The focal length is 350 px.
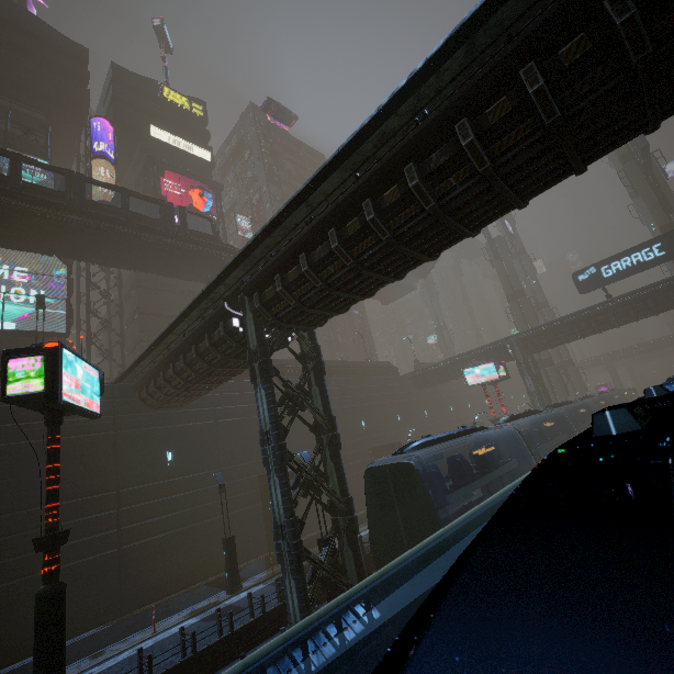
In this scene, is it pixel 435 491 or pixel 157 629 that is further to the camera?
pixel 157 629

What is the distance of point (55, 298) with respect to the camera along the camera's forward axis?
97.3 feet

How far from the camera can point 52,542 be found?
26.2 feet

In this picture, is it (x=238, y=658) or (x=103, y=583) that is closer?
(x=238, y=658)

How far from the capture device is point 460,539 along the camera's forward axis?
12841 millimetres

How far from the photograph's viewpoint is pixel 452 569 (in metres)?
0.76

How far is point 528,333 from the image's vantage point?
33391 millimetres

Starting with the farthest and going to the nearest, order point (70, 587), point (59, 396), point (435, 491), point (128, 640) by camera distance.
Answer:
1. point (70, 587)
2. point (128, 640)
3. point (435, 491)
4. point (59, 396)

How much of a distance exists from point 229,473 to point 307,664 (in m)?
16.5

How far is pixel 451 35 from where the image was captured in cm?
643

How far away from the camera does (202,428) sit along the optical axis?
23.5 meters

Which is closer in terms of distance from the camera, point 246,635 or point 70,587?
point 246,635

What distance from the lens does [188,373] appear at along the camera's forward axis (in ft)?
55.7

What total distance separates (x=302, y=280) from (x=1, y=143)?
39.8 meters

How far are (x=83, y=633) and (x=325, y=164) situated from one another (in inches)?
890

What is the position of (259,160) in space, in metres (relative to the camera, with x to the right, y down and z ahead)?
(-12.14, -27.70, 55.60)

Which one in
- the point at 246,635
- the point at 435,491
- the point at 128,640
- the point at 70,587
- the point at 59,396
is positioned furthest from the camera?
the point at 70,587

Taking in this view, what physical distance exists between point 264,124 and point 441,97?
199ft

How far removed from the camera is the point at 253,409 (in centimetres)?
2656

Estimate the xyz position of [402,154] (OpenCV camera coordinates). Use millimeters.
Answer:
(1515, -4233, 8158)

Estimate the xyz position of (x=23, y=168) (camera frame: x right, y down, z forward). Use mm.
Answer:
(-26795, -14416, 30443)

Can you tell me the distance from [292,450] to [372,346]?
111 feet

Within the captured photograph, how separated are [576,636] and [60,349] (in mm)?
10771
